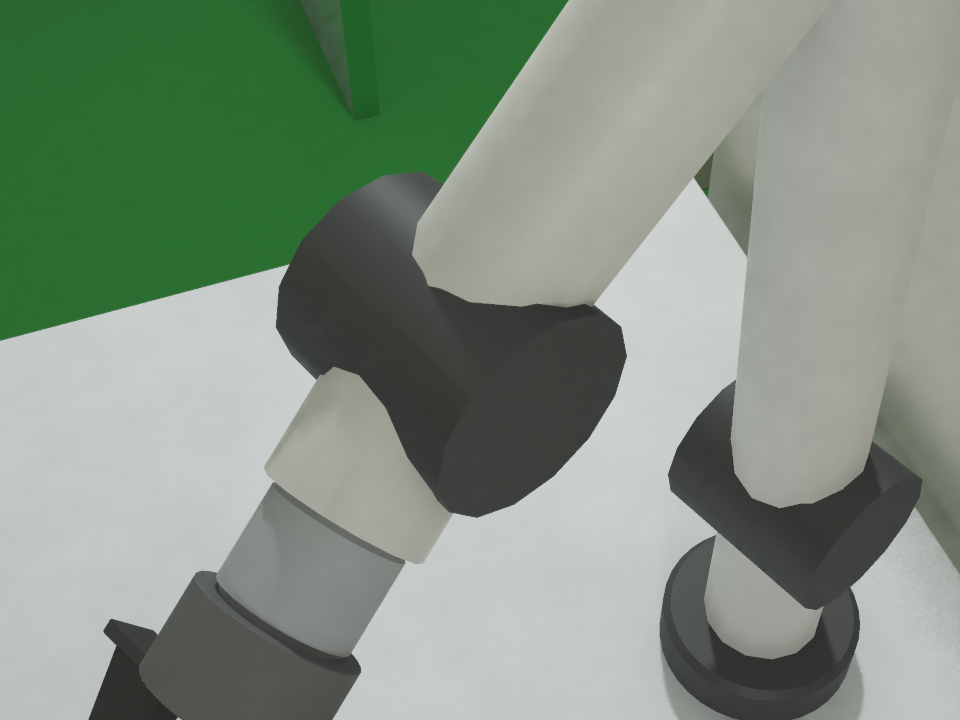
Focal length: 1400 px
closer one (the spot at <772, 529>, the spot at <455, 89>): spot at <772, 529>
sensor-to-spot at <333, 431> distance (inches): 17.9
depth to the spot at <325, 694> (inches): 18.1
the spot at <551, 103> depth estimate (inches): 16.3
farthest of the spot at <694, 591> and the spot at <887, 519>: spot at <694, 591>
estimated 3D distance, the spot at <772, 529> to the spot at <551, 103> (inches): 12.1
